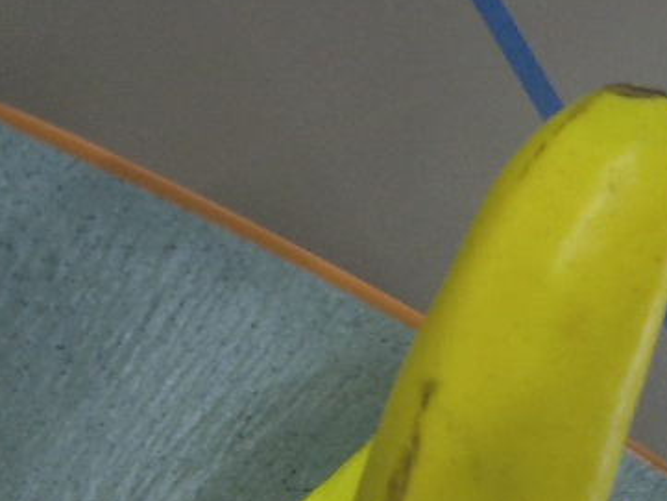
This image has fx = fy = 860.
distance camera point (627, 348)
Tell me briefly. Its depth is about 144 mm.
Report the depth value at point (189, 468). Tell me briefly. 209 mm or so.
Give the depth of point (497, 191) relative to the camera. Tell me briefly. 160 mm.
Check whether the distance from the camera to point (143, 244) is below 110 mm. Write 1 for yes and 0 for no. 0
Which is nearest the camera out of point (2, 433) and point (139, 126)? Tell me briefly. It's point (2, 433).
